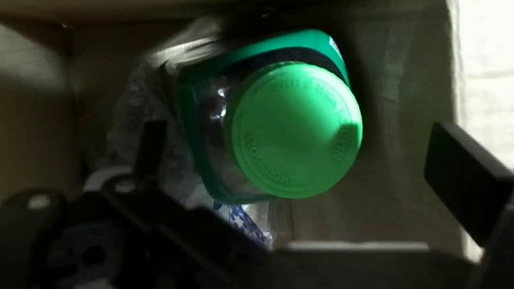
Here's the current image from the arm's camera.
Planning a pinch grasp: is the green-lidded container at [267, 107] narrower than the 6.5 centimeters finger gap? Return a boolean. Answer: false
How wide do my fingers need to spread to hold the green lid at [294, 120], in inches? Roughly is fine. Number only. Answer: 2
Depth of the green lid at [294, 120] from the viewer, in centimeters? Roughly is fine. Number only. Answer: 20
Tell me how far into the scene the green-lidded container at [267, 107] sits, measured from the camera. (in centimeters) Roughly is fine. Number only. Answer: 20
